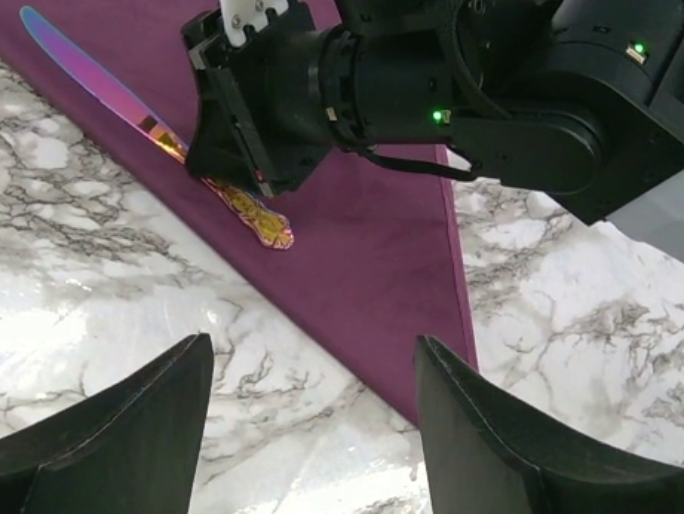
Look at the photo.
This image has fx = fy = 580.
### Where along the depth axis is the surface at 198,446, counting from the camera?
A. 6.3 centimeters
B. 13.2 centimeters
B

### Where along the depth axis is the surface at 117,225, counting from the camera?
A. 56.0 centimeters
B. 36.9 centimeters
B

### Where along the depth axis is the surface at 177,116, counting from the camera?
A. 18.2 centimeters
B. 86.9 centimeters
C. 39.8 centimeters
C

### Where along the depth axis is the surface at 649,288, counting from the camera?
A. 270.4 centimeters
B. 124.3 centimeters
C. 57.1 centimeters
C

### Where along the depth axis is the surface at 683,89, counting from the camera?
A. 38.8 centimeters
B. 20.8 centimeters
B

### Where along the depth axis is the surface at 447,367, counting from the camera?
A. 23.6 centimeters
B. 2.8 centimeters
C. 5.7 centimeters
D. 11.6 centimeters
D

